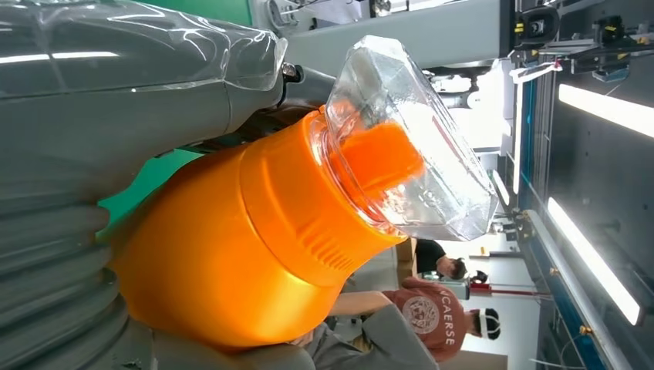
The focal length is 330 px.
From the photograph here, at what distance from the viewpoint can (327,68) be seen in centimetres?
151.1
